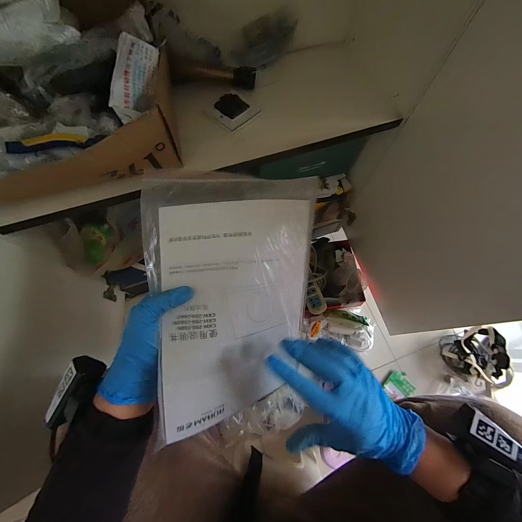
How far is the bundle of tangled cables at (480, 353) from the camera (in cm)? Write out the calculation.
Edges: (441, 357), (510, 357)
Physical size ≈ 21.1 cm
Apparent size = 510 - 441 = 69 px
Focal length ≈ 240 px
Depth = focal length · physical size / apparent size = 240 · 21.1 / 69 = 73.4 cm
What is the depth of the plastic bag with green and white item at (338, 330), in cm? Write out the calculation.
Edges: (304, 318), (373, 336)
Physical size ≈ 22.5 cm
Apparent size = √((373 - 304)² + (336 - 318)²) = 71 px
Depth = focal length · physical size / apparent size = 240 · 22.5 / 71 = 76.1 cm
